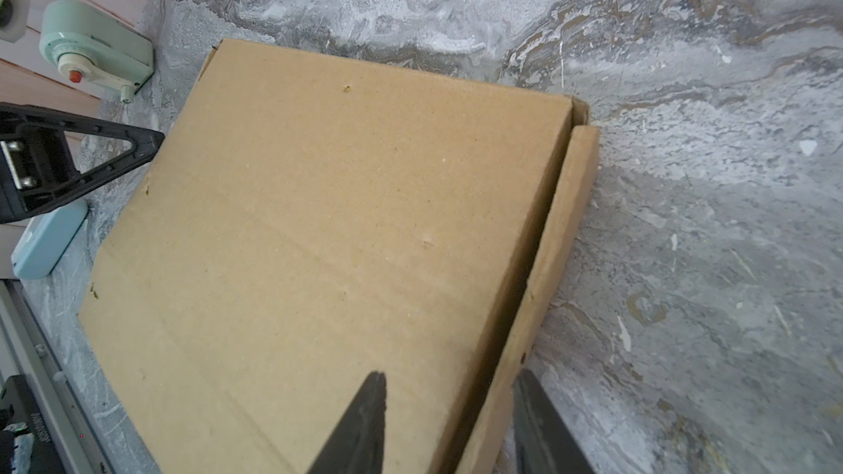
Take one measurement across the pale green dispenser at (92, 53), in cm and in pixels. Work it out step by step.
True size ≈ 9.1 cm
Edges: (75, 87), (111, 16)
Size in the image = √((111 − 75)² + (87 − 16)²) = 80 px
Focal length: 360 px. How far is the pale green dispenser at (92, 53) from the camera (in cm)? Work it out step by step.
Distance from the camera = focal length × true size / size in the image = 360 × 9.1 / 80 = 41.0 cm
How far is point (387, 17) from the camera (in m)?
0.269
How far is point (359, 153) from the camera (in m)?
0.173
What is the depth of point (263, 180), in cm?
19.6
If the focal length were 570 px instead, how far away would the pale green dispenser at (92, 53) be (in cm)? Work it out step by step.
Distance from the camera = focal length × true size / size in the image = 570 × 9.1 / 80 = 64.8 cm
